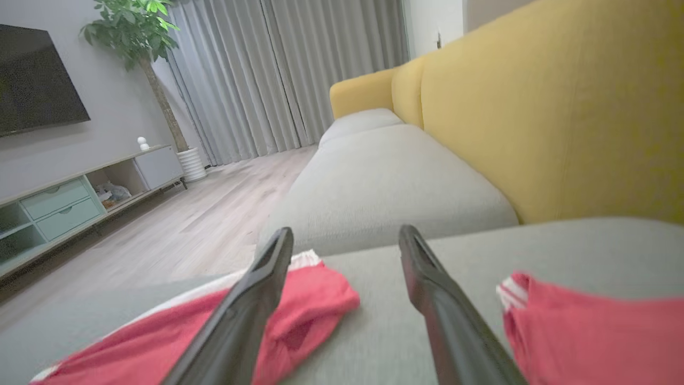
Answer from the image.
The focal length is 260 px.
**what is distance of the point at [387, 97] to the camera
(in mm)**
2452 mm

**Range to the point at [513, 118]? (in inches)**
20.1 in

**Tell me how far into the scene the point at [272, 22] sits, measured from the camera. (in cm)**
302.6 cm

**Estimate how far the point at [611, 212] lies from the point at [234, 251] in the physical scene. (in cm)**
130.9 cm

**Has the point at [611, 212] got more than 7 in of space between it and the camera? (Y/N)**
Y

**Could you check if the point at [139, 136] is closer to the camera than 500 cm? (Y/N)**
Y

